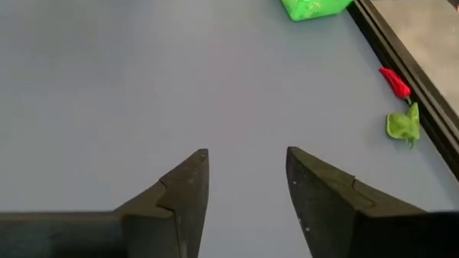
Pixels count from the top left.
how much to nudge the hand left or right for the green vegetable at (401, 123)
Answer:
right: 0.210 metres
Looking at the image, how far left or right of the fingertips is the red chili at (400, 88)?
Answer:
right: 0.235 metres
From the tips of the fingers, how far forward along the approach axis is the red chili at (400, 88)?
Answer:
~0.236 metres
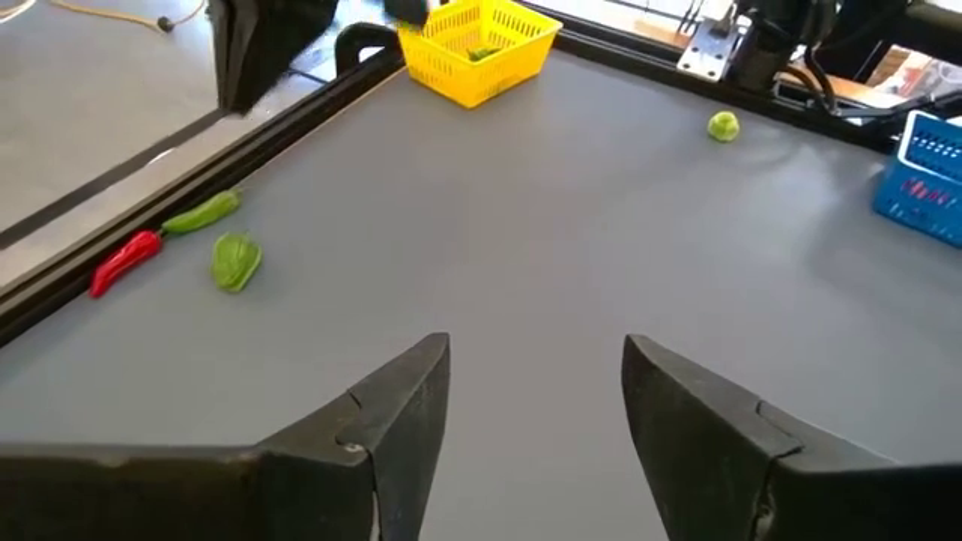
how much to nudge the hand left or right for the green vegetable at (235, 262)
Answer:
left: 0.176 metres
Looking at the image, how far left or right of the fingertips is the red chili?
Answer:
left: 0.242 metres
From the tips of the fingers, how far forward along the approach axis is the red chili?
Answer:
~0.217 metres
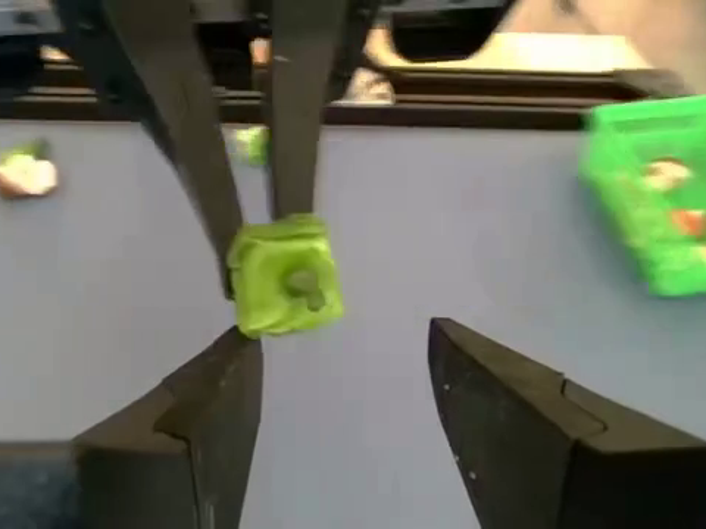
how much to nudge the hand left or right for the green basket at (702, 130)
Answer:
right: 0.312 metres
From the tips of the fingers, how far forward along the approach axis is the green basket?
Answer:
~0.294 metres
